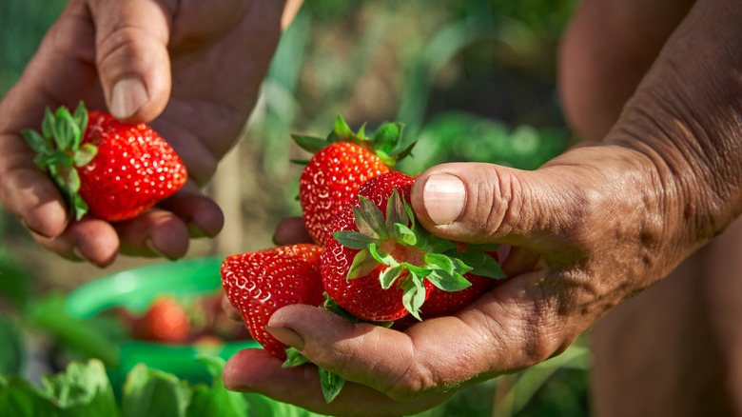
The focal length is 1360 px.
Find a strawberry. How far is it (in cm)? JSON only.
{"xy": [391, 256], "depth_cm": 45.9}
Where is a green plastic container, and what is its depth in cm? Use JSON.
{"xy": [141, 299], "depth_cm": 93.8}
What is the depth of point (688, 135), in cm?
53.2
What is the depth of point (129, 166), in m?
0.591
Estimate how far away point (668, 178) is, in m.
0.524
